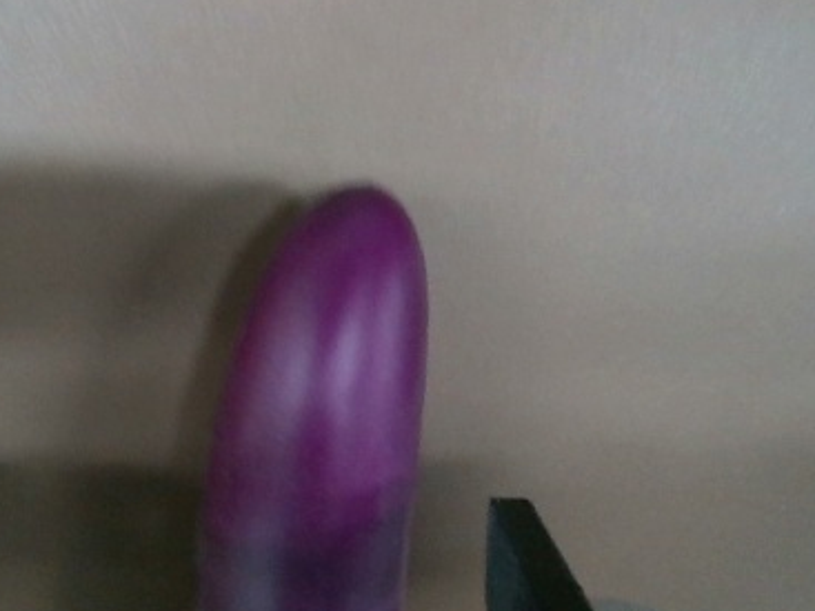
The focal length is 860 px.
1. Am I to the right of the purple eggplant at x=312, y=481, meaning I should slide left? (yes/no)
no
